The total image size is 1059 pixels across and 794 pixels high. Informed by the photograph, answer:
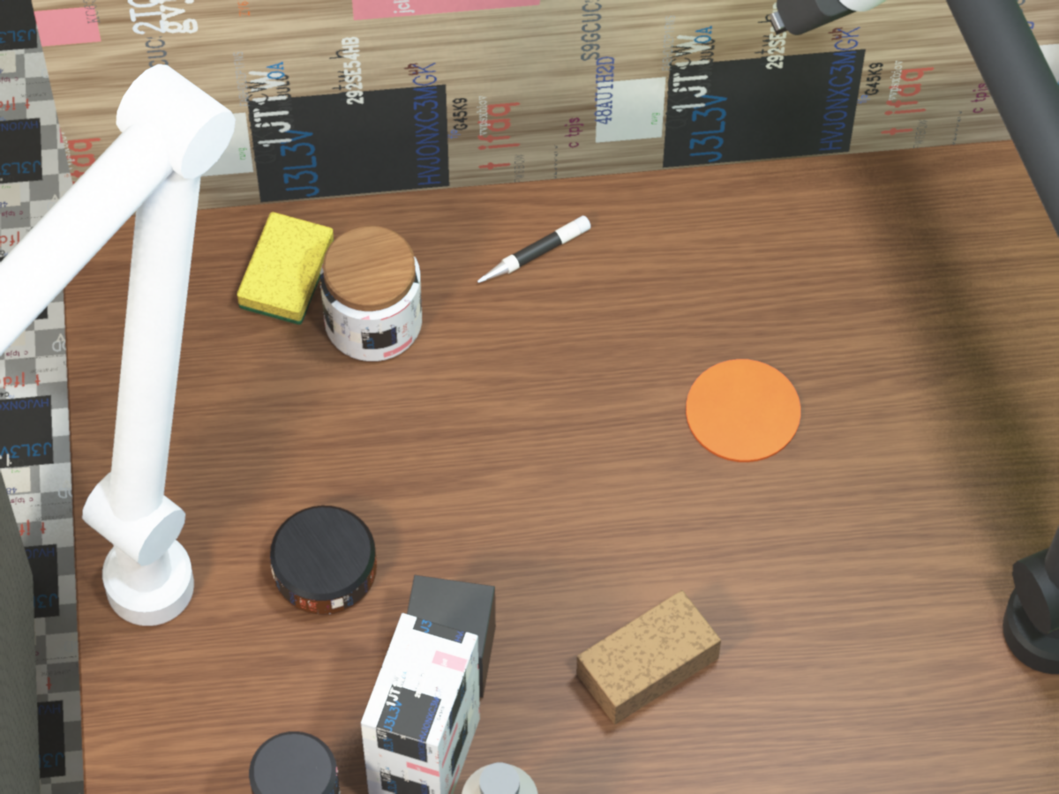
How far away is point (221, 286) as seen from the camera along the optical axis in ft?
9.232

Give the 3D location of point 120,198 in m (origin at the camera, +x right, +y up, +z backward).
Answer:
(-0.271, 0.131, -2.188)

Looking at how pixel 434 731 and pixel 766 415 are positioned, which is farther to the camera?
pixel 766 415

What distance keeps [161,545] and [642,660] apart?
38.8 cm

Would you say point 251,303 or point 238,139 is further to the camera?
point 238,139

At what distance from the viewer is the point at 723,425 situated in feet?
9.013

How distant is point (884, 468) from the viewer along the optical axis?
2.733 meters

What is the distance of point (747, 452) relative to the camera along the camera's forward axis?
107.69 inches

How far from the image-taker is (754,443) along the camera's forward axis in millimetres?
2739

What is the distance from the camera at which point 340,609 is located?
266.1cm

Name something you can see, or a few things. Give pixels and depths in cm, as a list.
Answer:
- box [648, 656]: 261.1 cm
- jar [371, 293]: 270.0 cm

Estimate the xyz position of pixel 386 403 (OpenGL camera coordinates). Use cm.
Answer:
(-12.0, -0.6, -276.1)

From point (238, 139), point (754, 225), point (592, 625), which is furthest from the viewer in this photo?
point (238, 139)

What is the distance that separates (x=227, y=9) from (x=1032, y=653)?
0.908 m

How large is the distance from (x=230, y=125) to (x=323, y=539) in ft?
1.740

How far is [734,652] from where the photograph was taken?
104.49 inches

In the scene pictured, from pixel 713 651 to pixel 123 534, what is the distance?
0.477m

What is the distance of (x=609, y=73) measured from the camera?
10.060 ft
